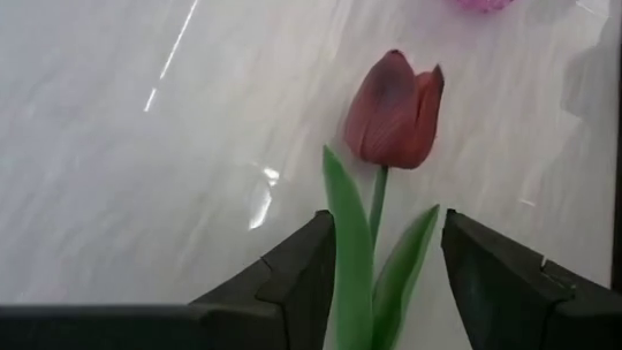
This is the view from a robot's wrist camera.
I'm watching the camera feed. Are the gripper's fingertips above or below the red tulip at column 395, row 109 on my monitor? below
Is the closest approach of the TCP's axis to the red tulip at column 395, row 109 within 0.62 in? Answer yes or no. no
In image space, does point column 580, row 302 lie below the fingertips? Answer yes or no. yes
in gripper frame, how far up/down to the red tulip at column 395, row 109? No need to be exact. up: 3 cm
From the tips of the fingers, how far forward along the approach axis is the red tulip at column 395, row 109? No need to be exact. roughly 4 cm
